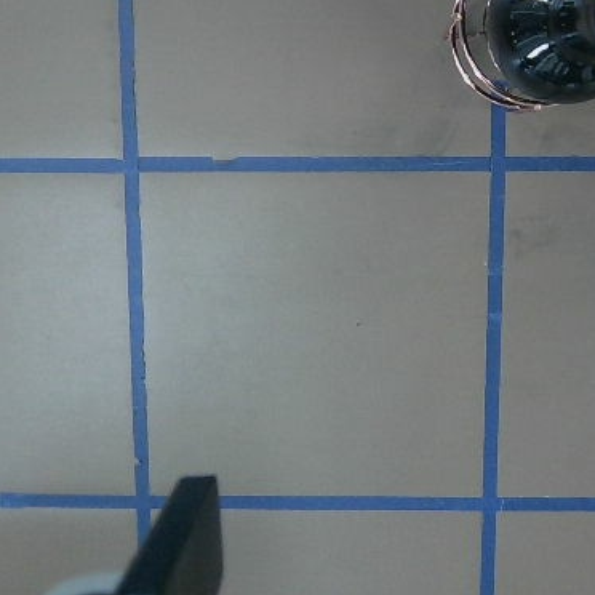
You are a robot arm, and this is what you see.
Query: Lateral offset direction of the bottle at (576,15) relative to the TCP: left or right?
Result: right
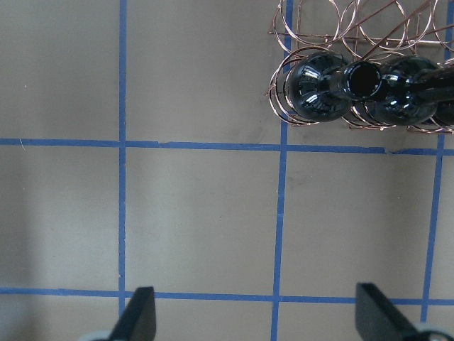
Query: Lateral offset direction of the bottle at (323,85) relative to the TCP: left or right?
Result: right
